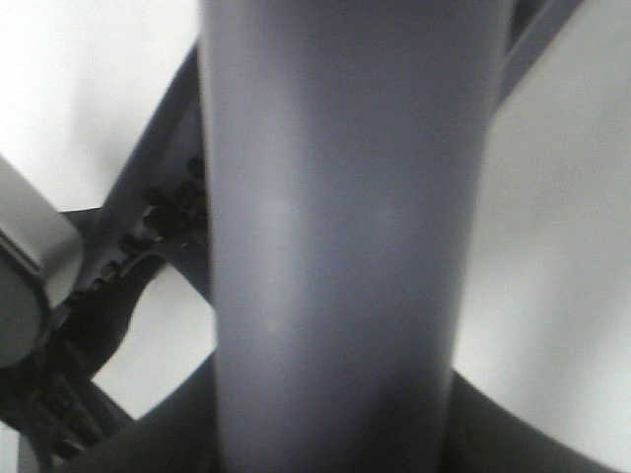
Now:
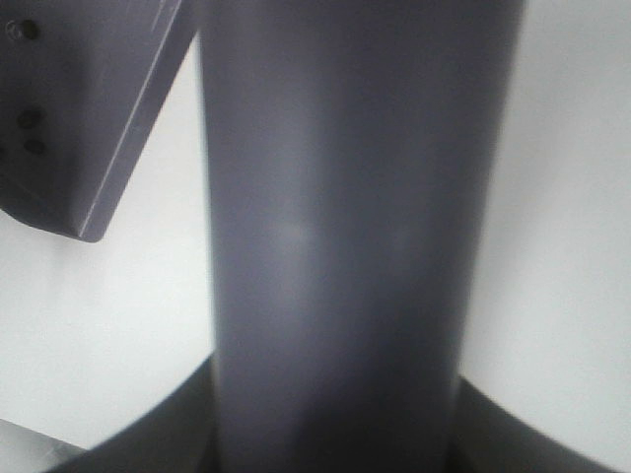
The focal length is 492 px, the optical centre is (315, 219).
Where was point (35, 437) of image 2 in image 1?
out of view
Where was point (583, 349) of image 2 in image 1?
out of view
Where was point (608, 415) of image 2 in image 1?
out of view
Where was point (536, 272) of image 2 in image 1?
out of view
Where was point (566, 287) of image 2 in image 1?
out of view
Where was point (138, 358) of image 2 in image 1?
out of view
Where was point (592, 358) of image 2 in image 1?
out of view
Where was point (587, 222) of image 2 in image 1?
out of view
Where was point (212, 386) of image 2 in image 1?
on the gripper
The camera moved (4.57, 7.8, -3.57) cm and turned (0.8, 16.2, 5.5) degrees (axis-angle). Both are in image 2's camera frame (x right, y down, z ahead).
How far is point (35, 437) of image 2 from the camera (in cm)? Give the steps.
Same point in image 1: out of view, so can't triangulate
Depth by eye ≈ 31.9 cm
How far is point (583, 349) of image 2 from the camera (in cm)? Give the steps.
Same point in image 1: out of view, so can't triangulate
Depth by eye ≈ 24.5 cm
